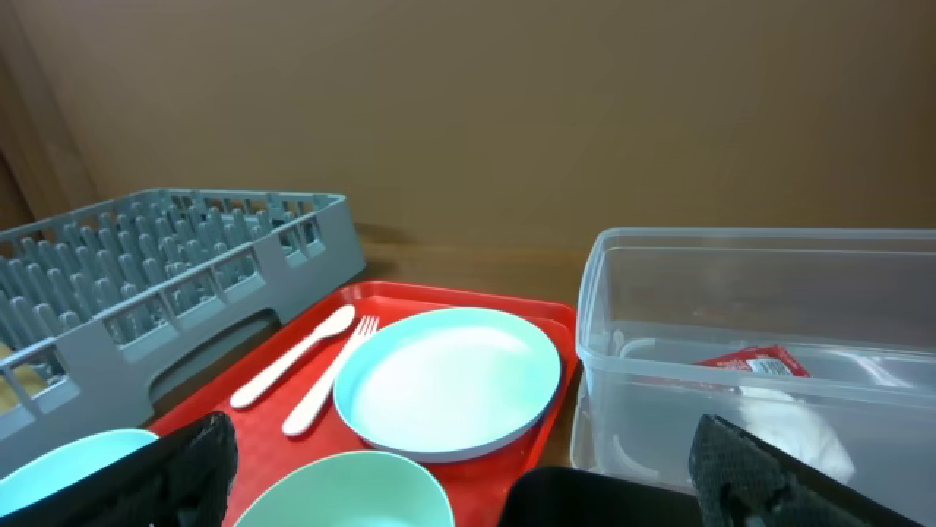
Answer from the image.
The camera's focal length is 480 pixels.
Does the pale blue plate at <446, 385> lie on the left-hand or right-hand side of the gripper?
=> left
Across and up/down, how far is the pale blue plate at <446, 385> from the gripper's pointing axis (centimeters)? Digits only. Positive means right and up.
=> [-1.6, -18.6]
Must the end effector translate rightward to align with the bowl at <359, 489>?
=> No.
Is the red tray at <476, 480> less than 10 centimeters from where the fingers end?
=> No.
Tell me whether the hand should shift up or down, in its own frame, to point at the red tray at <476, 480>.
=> down
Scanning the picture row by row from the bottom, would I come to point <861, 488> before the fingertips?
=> Yes.
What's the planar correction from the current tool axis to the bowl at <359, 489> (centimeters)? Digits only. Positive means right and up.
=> [-6.2, -16.6]
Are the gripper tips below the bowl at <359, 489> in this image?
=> No.
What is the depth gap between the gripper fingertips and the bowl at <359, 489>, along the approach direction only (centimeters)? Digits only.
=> 12.5
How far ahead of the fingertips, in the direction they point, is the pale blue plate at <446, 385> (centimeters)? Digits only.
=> 24.4
